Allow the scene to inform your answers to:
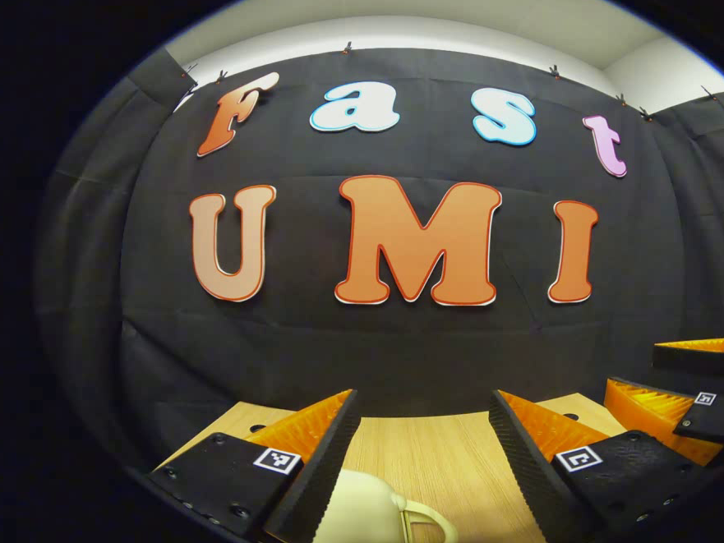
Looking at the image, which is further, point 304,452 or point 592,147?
point 592,147

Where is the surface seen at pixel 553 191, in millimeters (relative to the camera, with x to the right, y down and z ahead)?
(487, -251, 526)

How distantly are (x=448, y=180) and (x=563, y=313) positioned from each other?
0.51 m

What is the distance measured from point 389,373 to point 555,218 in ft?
2.08

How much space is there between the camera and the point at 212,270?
629 millimetres

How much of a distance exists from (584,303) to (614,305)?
151 mm

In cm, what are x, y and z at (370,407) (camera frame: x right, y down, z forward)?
(0.3, 41.8, 63.4)

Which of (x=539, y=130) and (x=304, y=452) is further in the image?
(x=539, y=130)

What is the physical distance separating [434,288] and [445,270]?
53 millimetres

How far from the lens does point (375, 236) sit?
57.0cm

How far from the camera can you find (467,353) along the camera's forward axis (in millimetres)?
589

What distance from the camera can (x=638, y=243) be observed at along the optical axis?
498 millimetres

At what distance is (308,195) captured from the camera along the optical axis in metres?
0.59

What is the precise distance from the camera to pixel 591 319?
0.54m

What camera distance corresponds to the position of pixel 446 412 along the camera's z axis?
614mm

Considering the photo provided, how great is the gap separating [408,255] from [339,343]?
0.958ft

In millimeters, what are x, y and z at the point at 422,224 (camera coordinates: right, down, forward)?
(132, -119, 562)

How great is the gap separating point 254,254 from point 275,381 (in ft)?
1.29

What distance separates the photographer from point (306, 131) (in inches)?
22.86

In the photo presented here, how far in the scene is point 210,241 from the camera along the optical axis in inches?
24.50

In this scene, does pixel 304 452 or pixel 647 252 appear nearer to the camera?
pixel 304 452
